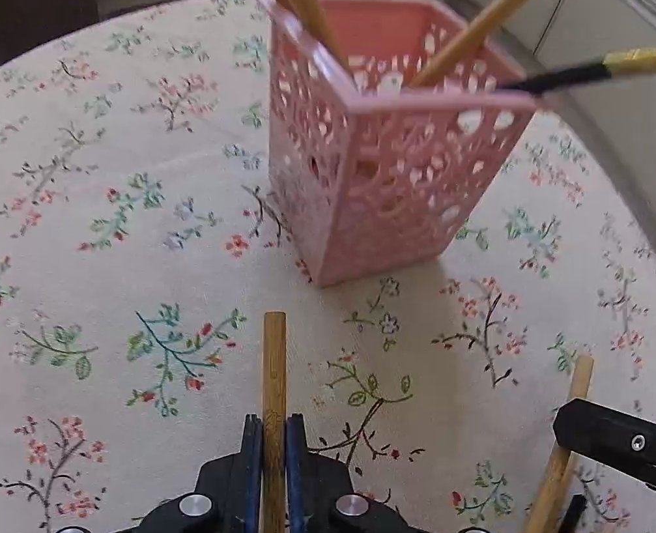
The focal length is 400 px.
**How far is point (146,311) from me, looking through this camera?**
From where the picture was taken, point (146,311) is about 15.7 centimetres away.

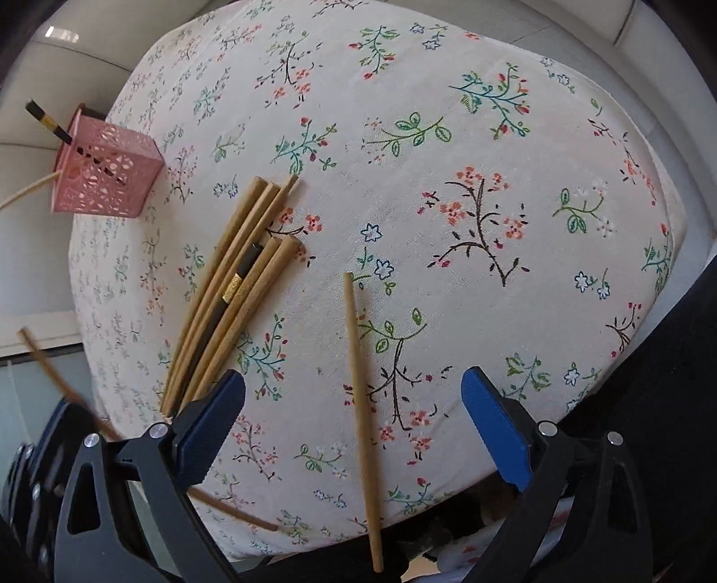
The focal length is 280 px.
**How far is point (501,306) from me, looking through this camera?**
From where the picture was taken, point (501,306) is about 11.3 centimetres away.

